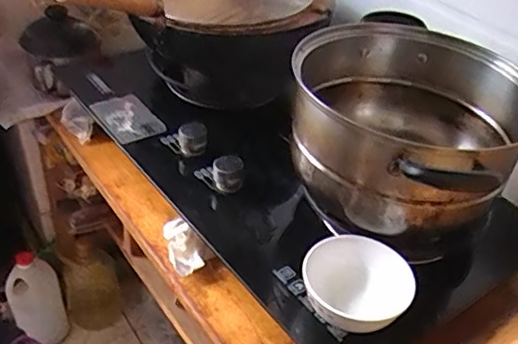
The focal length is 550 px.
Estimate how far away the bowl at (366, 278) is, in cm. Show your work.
Edges: (304, 284), (416, 284)
Actual span: about 11.8 cm
Span in the image = 416 - 304 = 112 px
Distance from the camera = focal length * actual span / span in the image = 550 * 11.8 / 112 = 57.9 cm
